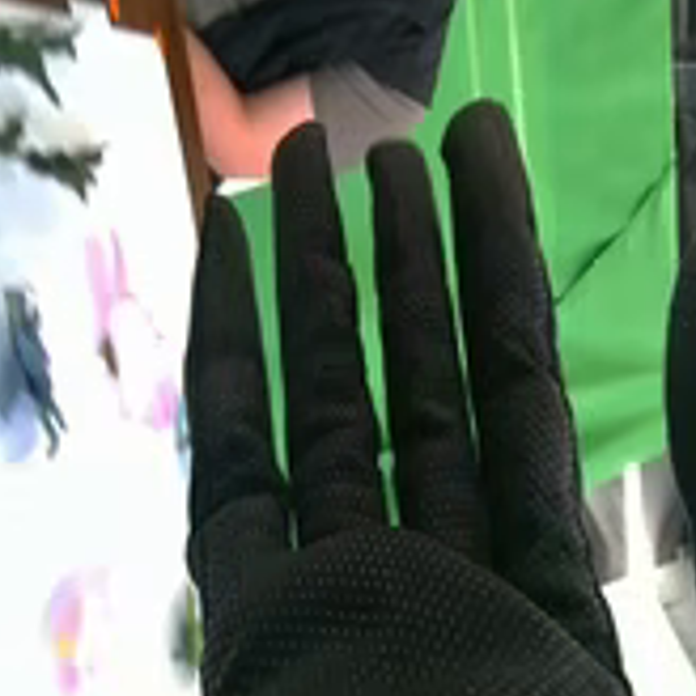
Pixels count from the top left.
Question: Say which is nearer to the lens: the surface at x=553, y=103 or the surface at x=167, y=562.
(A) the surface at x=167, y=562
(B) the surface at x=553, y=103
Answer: A

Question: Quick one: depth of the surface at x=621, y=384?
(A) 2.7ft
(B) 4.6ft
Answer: B

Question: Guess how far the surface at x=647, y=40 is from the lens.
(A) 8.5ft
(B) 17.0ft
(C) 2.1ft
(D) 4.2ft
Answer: D

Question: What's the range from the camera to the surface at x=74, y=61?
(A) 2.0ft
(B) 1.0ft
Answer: B

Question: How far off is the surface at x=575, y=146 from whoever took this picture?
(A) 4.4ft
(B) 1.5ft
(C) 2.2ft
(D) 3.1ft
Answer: A

